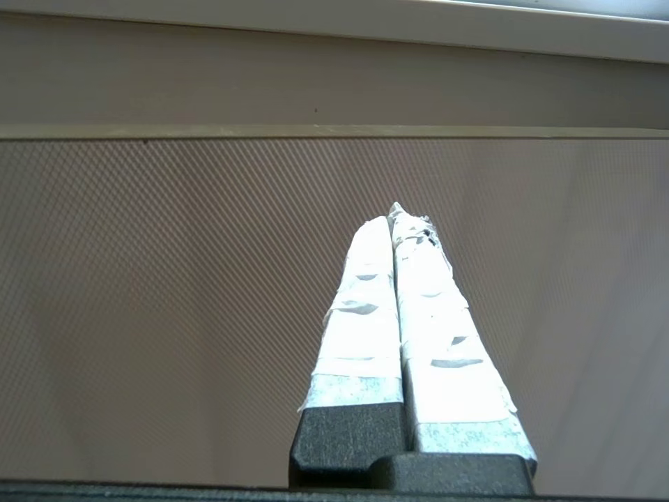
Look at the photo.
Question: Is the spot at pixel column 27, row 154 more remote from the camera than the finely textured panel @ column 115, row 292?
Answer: no

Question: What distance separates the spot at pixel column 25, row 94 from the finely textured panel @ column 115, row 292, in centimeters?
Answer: 9.1cm

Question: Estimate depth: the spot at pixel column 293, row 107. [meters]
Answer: 0.195m

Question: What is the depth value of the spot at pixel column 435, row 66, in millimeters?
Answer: 192mm

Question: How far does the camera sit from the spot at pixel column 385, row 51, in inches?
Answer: 7.4in

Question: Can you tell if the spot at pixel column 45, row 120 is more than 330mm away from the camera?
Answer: no

